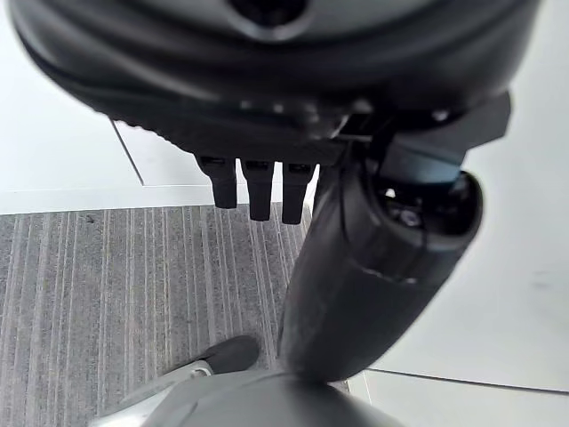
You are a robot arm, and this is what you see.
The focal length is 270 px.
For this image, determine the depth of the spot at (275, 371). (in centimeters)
Roughly 9.3 centimeters.
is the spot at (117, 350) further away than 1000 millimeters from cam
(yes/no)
No
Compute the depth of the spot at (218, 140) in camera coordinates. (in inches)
Looks like 2.6 inches.
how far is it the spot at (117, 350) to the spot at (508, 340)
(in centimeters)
About 63.6 centimeters, straight-line.
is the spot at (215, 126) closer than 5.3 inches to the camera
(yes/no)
Yes
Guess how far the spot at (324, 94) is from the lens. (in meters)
Estimated at 0.049 meters.
